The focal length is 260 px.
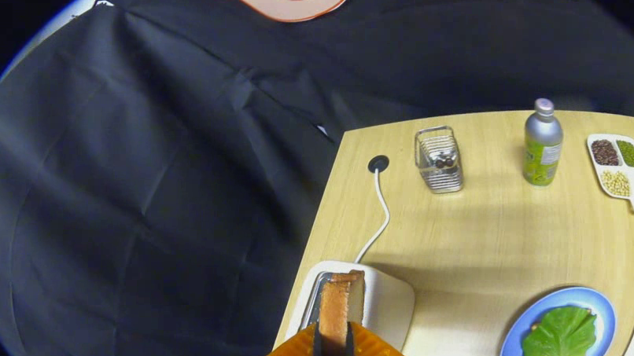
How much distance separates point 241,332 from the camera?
68.3cm

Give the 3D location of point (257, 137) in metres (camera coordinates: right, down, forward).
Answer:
(-0.208, -0.169, 0.885)

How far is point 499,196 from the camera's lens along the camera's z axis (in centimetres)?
38.2

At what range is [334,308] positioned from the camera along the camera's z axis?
0.124 metres

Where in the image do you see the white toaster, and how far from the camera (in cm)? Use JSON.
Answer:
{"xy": [392, 305], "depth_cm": 28.8}

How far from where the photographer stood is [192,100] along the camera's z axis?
0.720 meters

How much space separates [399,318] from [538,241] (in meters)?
0.272

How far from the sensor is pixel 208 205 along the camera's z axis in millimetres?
740

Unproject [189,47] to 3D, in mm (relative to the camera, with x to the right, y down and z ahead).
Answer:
(-406, -503, 654)

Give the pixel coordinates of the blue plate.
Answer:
(598, 305)

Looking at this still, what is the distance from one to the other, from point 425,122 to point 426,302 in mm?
480

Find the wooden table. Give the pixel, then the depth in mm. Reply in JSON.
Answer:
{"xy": [492, 242], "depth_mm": 344}

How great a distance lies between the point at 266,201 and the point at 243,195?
10.0cm

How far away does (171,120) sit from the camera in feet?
2.219

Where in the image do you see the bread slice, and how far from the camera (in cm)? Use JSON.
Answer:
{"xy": [340, 316], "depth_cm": 12.0}

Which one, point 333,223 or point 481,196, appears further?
point 333,223

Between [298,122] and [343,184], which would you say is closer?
[343,184]

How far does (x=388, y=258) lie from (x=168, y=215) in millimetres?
590

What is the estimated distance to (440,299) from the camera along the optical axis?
342 millimetres

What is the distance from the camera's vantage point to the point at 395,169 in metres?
0.571
